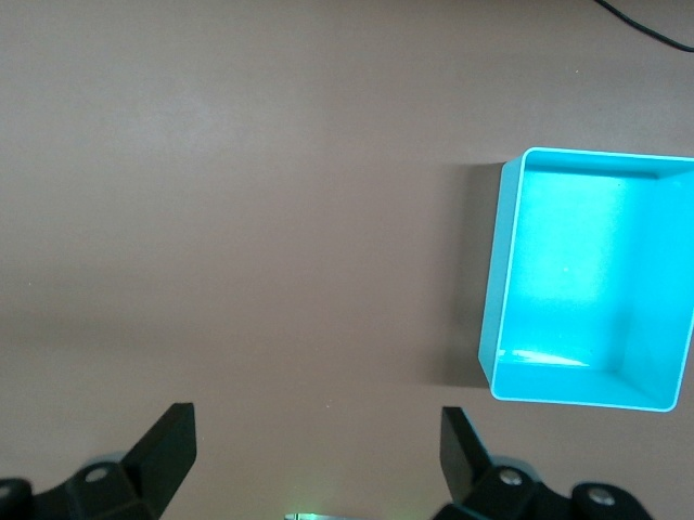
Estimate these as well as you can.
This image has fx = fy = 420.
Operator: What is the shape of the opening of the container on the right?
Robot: Roughly rectangular.
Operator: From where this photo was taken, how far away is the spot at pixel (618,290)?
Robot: 62.4 cm.
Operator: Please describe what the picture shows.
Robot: The picture shows an empty bright blue bin on a plain greyish-brown surface, with two black gripper fingers at the bottom edge and part of a dark cable at the upper right.
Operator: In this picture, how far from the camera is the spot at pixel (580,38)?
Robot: 56.4 cm.
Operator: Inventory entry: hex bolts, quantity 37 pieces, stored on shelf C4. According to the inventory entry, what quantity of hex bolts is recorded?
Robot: The recorded quantity of hex bolts is 37 pieces.
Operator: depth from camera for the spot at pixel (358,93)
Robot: 58.3 cm.
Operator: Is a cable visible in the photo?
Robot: Yes, a black one.
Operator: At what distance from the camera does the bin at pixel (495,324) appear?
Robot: 56.5 cm.
